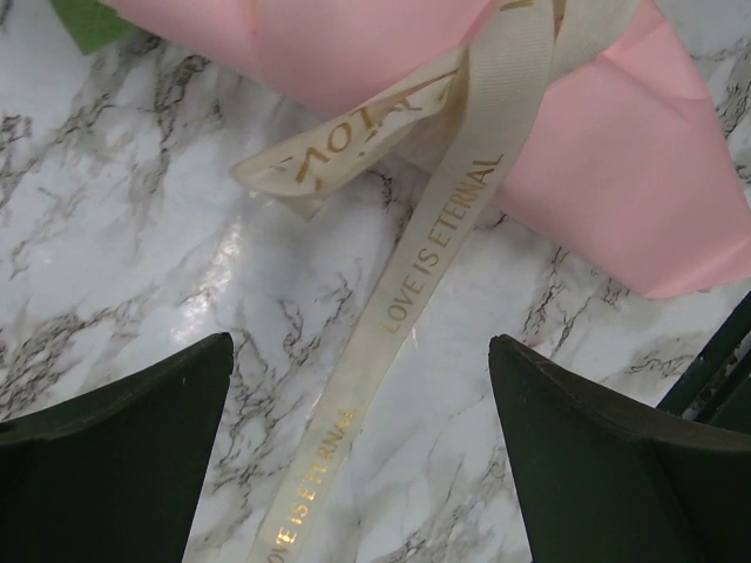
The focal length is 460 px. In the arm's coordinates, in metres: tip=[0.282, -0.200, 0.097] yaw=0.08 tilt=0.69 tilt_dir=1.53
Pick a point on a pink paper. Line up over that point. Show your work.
Pink paper: at (622, 176)
Spot straight below the gripper: (349, 294)
Offset right in the image ≈ 0.105 m
Offset up in the image ≈ 0.056 m
Image right, in the arm's axes = (cos(yaw), sin(yaw)) = (cos(0.08), sin(0.08)) = (0.997, 0.080)
Image up, in the arm's axes = (-sin(yaw), cos(yaw)) = (-0.080, 0.997)
Move = offset right × image right + offset up × image up = 0.105 × (0.997, 0.080) + 0.056 × (-0.080, 0.997) = (0.100, 0.064) m
Target = tip + move = (0.282, -0.200) + (0.100, 0.064) = (0.382, -0.136) m
Distance to move = √(0.100² + 0.064²) = 0.119 m
Lined up to begin with (within 0.02 m)? 0.119 ≥ 0.02, so no
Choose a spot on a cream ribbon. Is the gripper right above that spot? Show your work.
Cream ribbon: at (499, 76)
Spot straight below the gripper: (349, 294)
Offset right in the image ≈ 0.041 m
Offset up in the image ≈ 0.081 m
Image right, in the arm's axes = (cos(yaw), sin(yaw)) = (cos(0.08), sin(0.08)) = (0.997, 0.080)
Image up, in the arm's axes = (-sin(yaw), cos(yaw)) = (-0.080, 0.997)
Move = offset right × image right + offset up × image up = 0.041 × (0.997, 0.080) + 0.081 × (-0.080, 0.997) = (0.034, 0.084) m
Target = tip + move = (0.282, -0.200) + (0.034, 0.084) = (0.316, -0.116) m
Distance to move = √(0.034² + 0.084²) = 0.091 m
Lined up (within 0.02 m)? 0.091 ≥ 0.02, so no
